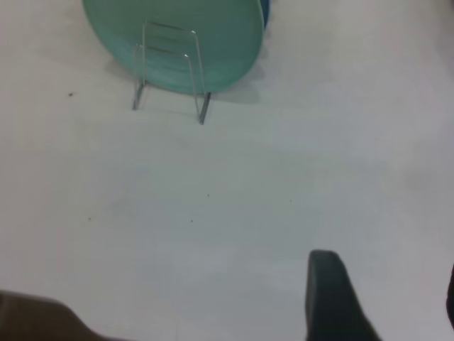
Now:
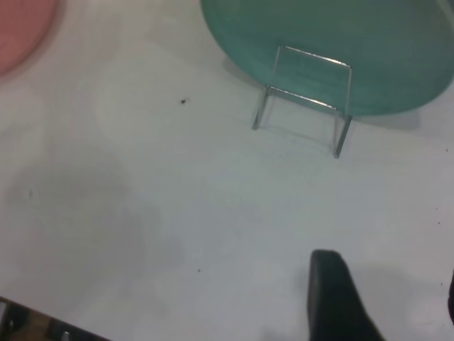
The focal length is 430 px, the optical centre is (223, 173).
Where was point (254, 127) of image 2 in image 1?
[133, 109]
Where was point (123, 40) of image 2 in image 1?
[15, 55]
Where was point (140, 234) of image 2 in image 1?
[32, 198]
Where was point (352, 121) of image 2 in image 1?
[211, 100]
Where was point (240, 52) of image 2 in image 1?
[116, 45]
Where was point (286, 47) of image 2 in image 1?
[151, 35]
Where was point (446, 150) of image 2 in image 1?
[280, 113]
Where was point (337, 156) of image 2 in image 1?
[202, 124]
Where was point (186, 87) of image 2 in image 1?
[72, 84]
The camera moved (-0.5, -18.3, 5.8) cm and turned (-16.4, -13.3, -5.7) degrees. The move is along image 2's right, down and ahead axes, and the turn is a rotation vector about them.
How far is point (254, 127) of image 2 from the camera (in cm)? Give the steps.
Same point in image 1: (133, 109)
Lens distortion: small
Corrected for the turn = (133, 109) rotated by (16.4, 13.3, 5.7) degrees = (245, -28)
Parallax in y = -28 - 127 = -155 px
Pixels from centre = -28 - 173 = -201 px
Depth = (focal length * move down - pixels from centre * move ahead) / parallax = (430 * (-18.3) - (-201) * 5.8) / (-155) = (-7869 - (-1165.8)) / (-155) = -6703.2 / (-155) = 43.2 cm
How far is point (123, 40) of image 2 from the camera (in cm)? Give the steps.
Same point in image 1: (15, 55)
Lens distortion: small
Corrected for the turn = (15, 55) rotated by (16.4, 13.3, 5.7) degrees = (128, -94)
Parallax in y = -94 - 40 = -134 px
Pixels from centre = -94 - 173 = -267 px
Depth = (focal length * move down - pixels from centre * move ahead) / parallax = (430 * (-18.3) - (-267) * 5.8) / (-134) = (-7869 - (-1548.6)) / (-134) = -6320.4 / (-134) = 47.2 cm
